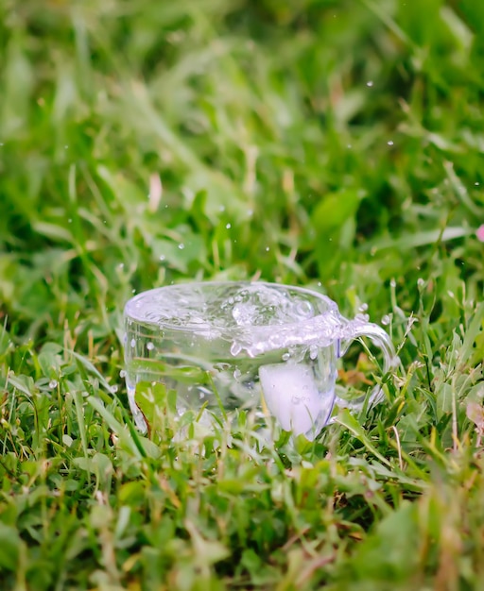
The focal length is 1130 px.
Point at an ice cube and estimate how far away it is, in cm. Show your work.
Position in the image: (293, 397)
Opposite edges: (272, 364), (316, 434)
Size in the image = sqrt((316 - 272)**2 + (434 - 364)**2) = 83 px
Physical size ~ 3.4 cm
Depth = focal length * physical size / size in the image = 1130 * 3.4 / 83 = 46.3 cm
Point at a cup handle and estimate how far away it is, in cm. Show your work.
Position in the image: (387, 360)
Opposite edges: (359, 410), (371, 322)
Size in the image = sqrt((371 - 359)**2 + (410 - 322)**2) = 89 px
Physical size ~ 3.8 cm
Depth = focal length * physical size / size in the image = 1130 * 3.8 / 89 = 48.2 cm
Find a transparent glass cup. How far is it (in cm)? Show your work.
Position in the image: (245, 351)
Opposite edges: (126, 338), (392, 364)
Size in the image = sqrt((392 - 126)**2 + (364 - 338)**2) = 267 px
Physical size ~ 11.1 cm
Depth = focal length * physical size / size in the image = 1130 * 11.1 / 267 = 47.0 cm
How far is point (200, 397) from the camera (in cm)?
47.0
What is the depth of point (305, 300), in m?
0.512
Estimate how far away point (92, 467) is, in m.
0.443
